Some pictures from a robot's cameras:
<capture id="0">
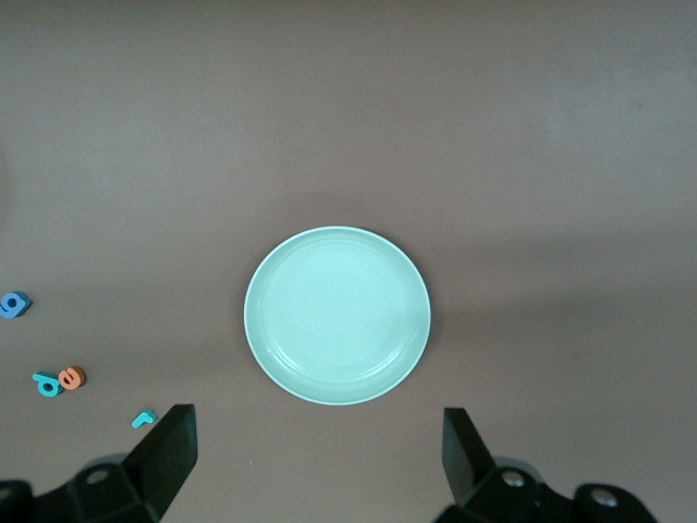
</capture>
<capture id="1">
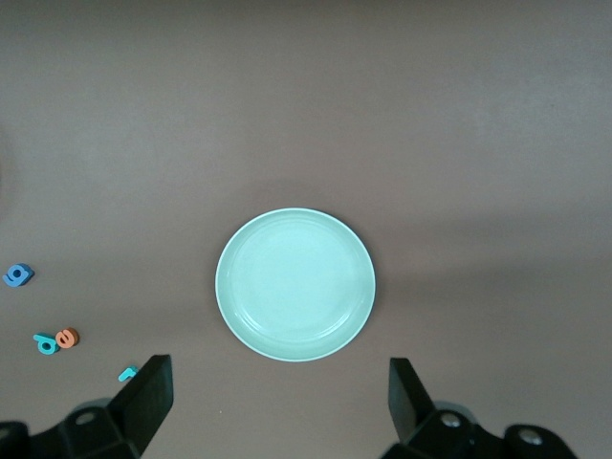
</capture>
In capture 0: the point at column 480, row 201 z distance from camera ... 44.7 cm
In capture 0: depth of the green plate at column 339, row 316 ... 46.9 cm
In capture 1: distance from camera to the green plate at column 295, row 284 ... 48.0 cm
